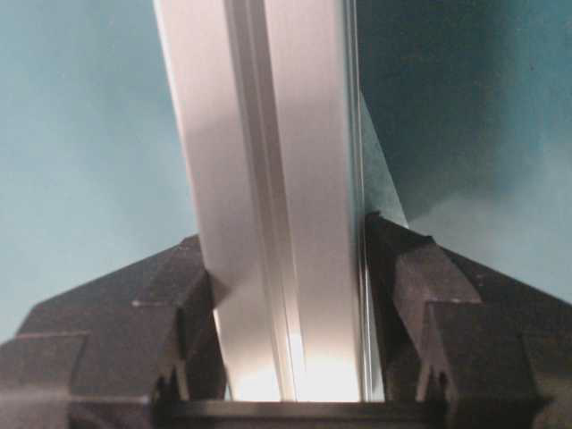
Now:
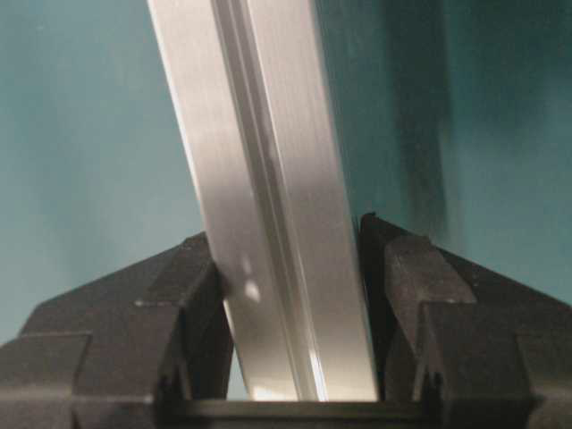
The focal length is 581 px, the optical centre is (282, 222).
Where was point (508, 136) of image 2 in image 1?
out of view
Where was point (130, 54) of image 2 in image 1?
out of view
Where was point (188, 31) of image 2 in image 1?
out of view
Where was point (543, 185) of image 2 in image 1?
out of view
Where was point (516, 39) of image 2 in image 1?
out of view
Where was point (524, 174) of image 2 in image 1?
out of view
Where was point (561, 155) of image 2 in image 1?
out of view
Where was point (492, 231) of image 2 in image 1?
out of view
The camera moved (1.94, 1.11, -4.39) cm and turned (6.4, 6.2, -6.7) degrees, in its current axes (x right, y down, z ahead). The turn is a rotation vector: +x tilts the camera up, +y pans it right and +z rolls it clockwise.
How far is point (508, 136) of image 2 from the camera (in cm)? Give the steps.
Match in image 1: out of view, so can't triangulate
Depth by eye ≈ 19.1 cm
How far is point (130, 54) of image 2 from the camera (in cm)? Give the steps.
Match in image 1: out of view, so can't triangulate
Depth by eye ≈ 19.0 cm
